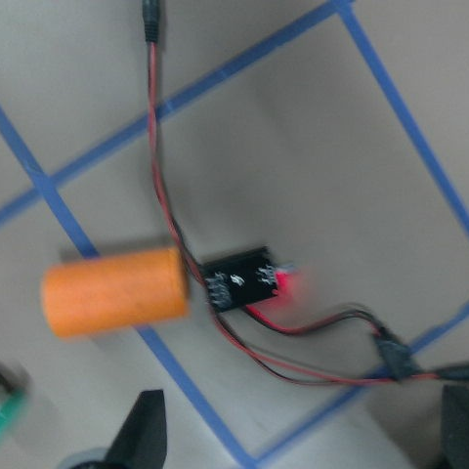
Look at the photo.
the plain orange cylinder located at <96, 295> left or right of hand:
Left
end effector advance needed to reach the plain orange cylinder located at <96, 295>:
0.110 m
